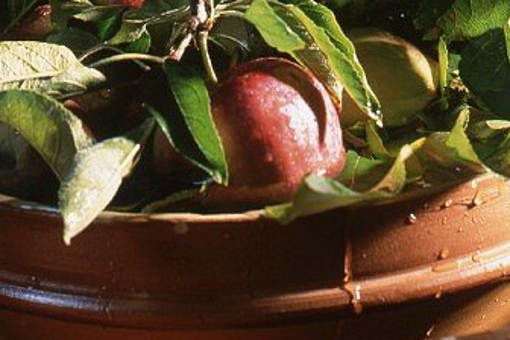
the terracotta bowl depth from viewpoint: 1102 mm.
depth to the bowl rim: 1095 mm.
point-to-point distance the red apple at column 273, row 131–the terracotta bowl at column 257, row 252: 56 mm.
